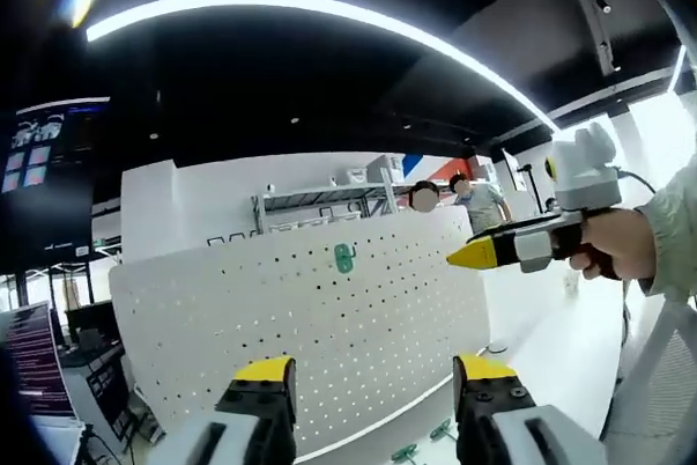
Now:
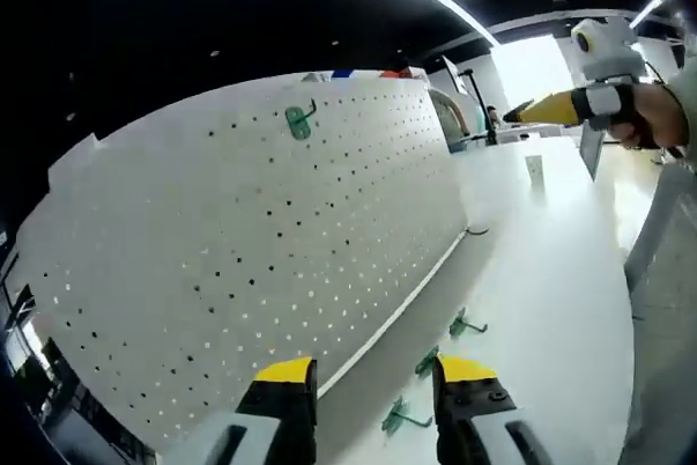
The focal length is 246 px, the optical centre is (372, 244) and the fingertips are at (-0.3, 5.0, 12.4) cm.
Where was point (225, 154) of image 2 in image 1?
[285, 275]
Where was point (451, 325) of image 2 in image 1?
[433, 432]
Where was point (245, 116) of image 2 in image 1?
[303, 249]
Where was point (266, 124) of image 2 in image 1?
[318, 257]
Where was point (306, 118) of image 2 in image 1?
[351, 254]
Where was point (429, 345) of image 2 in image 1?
[410, 441]
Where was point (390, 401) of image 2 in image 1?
out of view
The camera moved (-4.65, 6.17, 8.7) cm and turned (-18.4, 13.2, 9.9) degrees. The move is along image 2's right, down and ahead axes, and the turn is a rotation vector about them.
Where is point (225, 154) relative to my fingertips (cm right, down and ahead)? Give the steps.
Same point in image 1: (285, 275)
Lens distortion: too large to triangulate
Depth by eye ≈ 19.6 cm
Right of the camera ≈ -14.2 cm
Down from the camera ≈ -8.8 cm
From the fingertips = (right, down, depth) - fingertips = (-14.2, -8.8, 19.6) - (-0.3, 5.0, 12.4) = (-13.9, -13.8, 7.2) cm
Between the fingers? no
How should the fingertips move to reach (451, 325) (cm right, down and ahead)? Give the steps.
Same point in image 1: (433, 432)
Lens distortion: too large to triangulate
Depth by eye ≈ 29.3 cm
Right of the camera ≈ 10.2 cm
Down from the camera ≈ 10.4 cm
From the fingertips = (right, down, depth) - fingertips = (10.2, 10.4, 29.3) - (-0.3, 5.0, 12.4) = (10.5, 5.4, 16.9) cm
Between the fingers? no
